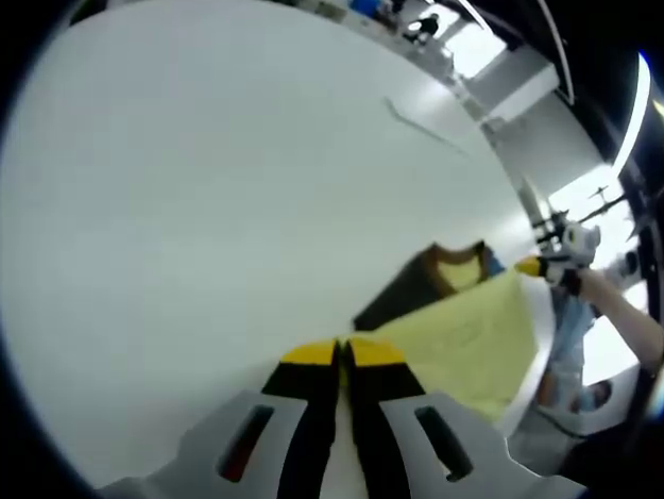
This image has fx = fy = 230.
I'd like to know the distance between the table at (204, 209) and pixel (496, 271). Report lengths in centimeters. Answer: About 34.5 centimeters
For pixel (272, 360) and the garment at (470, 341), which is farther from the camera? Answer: The garment at (470, 341)
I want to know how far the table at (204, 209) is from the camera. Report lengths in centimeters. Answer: About 11.6 centimeters
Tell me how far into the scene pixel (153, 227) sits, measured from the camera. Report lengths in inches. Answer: About 3.8 inches
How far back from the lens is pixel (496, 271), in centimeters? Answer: About 26.0 centimeters
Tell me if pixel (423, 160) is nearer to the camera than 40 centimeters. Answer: Yes
